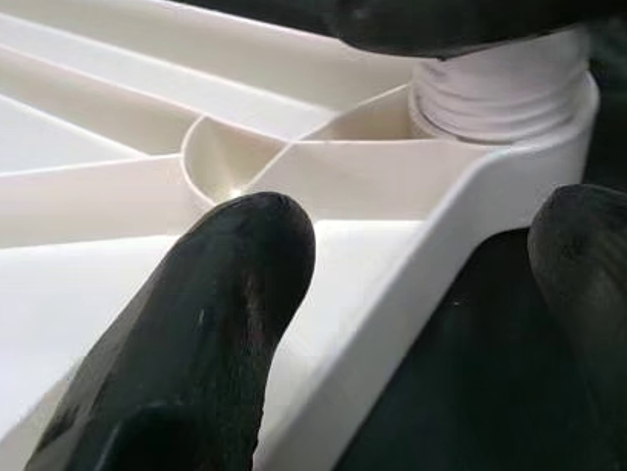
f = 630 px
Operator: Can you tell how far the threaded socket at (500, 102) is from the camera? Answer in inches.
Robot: approx. 5.4 inches
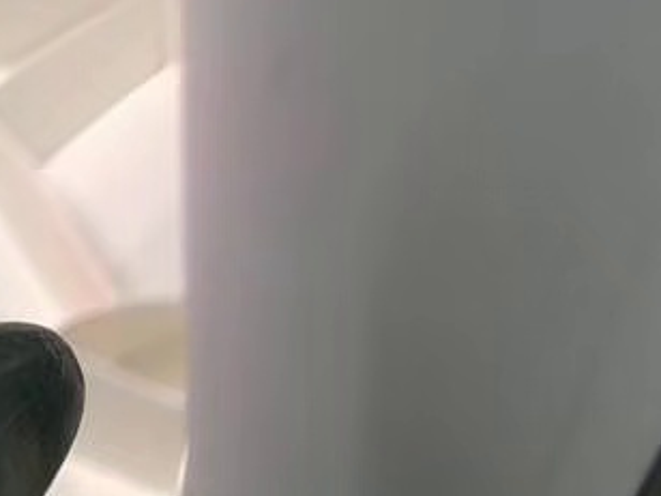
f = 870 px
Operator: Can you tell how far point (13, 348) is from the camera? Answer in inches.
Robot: approx. 3.2 inches
